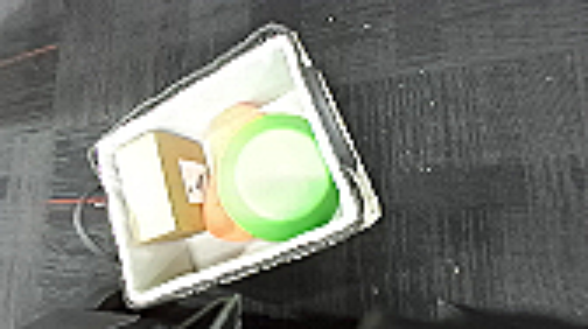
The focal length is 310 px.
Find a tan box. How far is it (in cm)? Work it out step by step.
Pixel: (159, 159)
Edge pixels: (161, 134), (161, 239)
Apparent size = 239 - 134 = 105 px
Actual size ≈ 17.1 cm
Distance = focal length * actual size / apparent size = 310 * 17.1 / 105 = 50.5 cm
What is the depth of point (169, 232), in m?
0.467
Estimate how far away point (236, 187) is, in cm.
43.1
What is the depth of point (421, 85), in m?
0.492
